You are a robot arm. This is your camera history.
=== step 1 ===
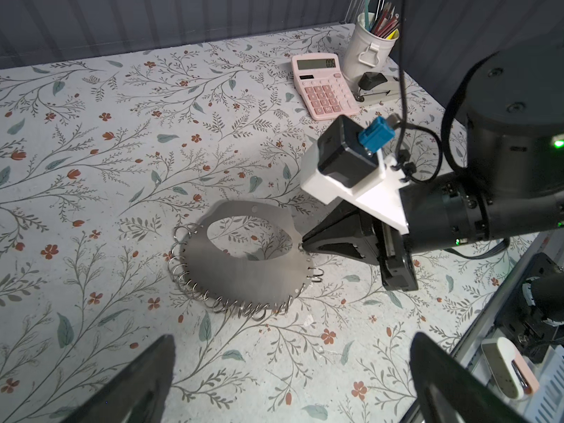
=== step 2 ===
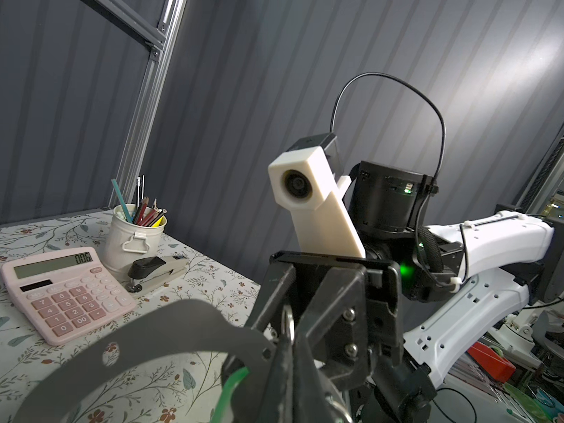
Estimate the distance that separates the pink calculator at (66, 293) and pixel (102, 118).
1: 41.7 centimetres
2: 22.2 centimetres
1
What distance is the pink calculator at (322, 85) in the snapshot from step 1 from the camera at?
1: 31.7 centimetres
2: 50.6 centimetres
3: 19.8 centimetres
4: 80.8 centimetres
2
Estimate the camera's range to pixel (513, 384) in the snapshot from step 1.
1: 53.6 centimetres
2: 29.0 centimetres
2
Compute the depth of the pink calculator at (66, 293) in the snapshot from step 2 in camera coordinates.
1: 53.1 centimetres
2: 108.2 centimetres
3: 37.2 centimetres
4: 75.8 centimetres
3
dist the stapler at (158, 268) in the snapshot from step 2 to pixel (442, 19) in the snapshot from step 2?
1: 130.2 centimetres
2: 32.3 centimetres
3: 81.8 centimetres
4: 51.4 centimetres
3
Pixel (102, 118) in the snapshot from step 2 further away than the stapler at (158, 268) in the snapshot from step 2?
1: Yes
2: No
1
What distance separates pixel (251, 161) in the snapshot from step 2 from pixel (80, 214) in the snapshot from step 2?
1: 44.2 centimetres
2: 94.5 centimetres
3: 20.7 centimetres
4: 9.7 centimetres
1
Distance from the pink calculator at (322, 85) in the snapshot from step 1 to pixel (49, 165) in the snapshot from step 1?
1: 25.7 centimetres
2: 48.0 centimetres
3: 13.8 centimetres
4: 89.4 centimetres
2
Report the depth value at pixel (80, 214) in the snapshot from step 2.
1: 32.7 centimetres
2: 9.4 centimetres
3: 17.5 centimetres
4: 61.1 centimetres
4
